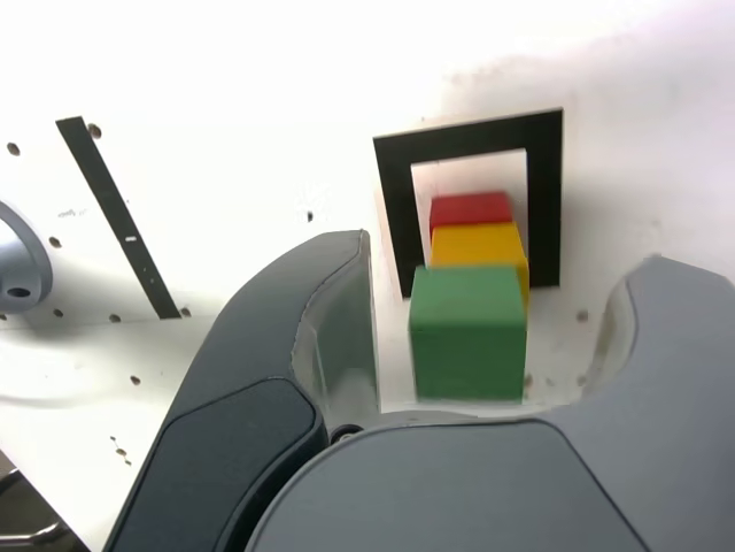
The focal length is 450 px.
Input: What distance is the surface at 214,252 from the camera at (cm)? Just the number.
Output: 30.2
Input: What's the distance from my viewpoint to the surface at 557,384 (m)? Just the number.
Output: 0.313
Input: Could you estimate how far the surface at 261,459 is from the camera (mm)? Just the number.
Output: 63
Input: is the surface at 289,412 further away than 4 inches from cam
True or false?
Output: False.
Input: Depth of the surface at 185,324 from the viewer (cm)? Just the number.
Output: 34.2
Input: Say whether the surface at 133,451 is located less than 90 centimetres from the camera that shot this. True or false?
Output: True.
